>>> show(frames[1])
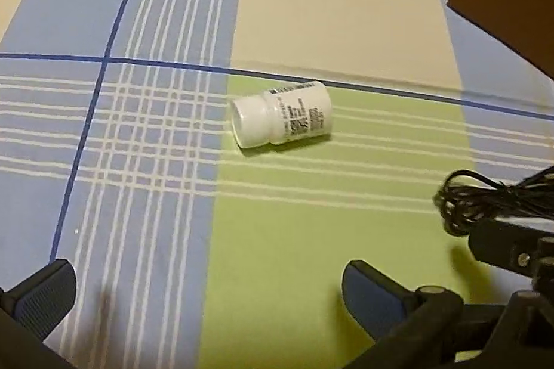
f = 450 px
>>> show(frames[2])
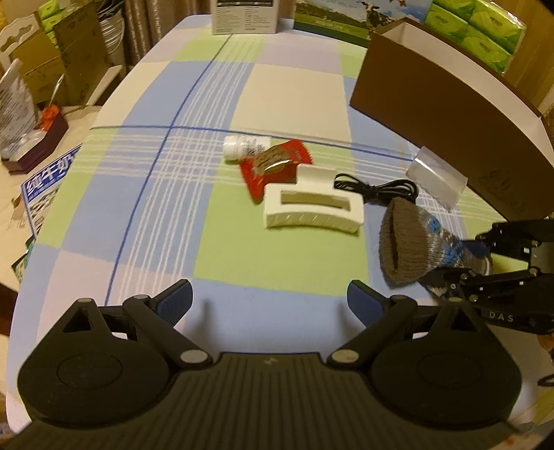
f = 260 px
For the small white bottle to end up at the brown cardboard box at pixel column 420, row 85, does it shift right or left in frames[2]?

Right

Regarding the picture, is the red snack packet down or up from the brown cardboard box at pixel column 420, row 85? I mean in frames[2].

Down

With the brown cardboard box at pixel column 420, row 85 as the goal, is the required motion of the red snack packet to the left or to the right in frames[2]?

Right

